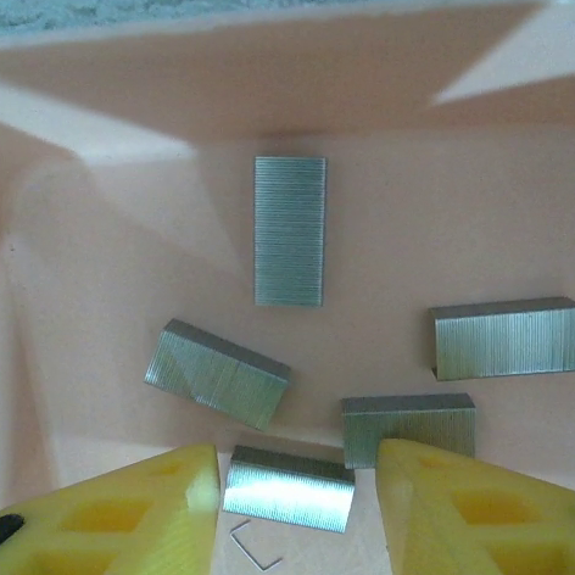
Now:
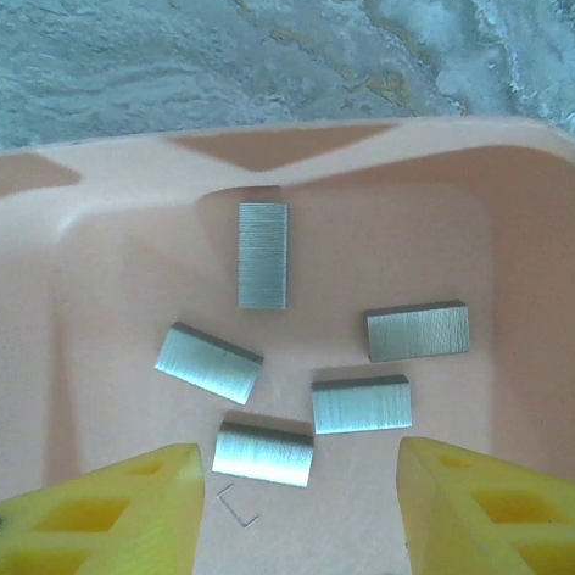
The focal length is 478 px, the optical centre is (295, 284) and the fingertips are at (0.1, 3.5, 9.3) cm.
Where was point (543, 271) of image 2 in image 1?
out of view
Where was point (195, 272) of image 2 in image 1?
[197, 256]
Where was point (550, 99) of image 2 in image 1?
out of view
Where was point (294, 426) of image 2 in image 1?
[329, 454]
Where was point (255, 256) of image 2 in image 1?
[279, 233]
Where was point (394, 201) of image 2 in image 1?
[481, 153]
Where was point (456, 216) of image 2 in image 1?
[573, 174]
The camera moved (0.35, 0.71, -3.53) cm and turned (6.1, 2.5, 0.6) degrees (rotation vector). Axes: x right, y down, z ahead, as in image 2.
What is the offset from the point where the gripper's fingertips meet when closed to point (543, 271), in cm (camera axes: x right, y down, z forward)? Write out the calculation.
In image 1: out of view, so can't triangulate
Depth by eye ~ 10.1 cm
Right of the camera = (x - centre x) * depth / focal length = (543 - 295) * 10.1 / 478 = 5.2 cm
Down from the camera = (y - centre y) * depth / focal length = (271 - 284) * 10.1 / 478 = -0.3 cm
Offset = (right, down, depth) - fingertips = (5.2, -0.3, 10.1) - (0.1, 3.5, 9.3) = (5.1, -3.8, 0.8) cm
Between the fingers? no
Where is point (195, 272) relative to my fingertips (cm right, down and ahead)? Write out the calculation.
In image 1: (197, 256)
Lens distortion: small
Corrected for the turn = (197, 256) rotated by (-6.1, -2.5, -0.6) degrees = (175, 308)
Parallax in y = 308 - 272 = 36 px
Pixels from centre = 308 - 284 = 24 px
Depth = (focal length * move down - pixels from centre * move ahead) / parallax = (478 * 0.71 - 24 * (-3.53)) / 36 = (339.38 - (-84.72)) / 36 = 424.1 / 36 = 11.8 cm
Right of the camera = (x - centre x) * depth / focal length = (195 - 295) * 11.8 / 478 = -2.5 cm
Down from the camera = (y - centre y) * depth / focal length = (272 - 284) * 11.8 / 478 = -0.3 cm
Offset = (right, down, depth) - fingertips = (-2.5, -0.3, 11.8) - (0.1, 3.5, 9.3) = (-2.6, -3.8, 2.5) cm
Between the fingers? no
